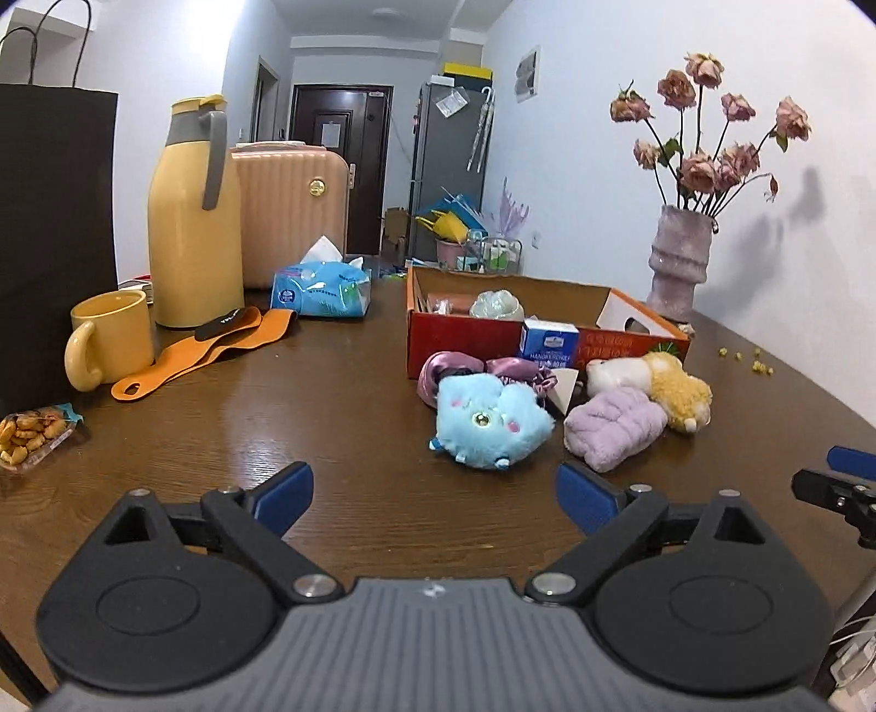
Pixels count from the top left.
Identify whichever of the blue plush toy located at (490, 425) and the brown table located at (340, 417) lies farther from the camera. the brown table
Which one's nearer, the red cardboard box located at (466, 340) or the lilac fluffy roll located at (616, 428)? the lilac fluffy roll
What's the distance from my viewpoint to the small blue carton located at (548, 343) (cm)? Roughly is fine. 37 centimetres
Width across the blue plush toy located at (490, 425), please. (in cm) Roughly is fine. 9 centimetres
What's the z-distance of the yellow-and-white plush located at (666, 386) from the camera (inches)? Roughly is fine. 14 inches
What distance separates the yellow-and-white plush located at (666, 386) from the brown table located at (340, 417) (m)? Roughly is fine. 0.31 metres
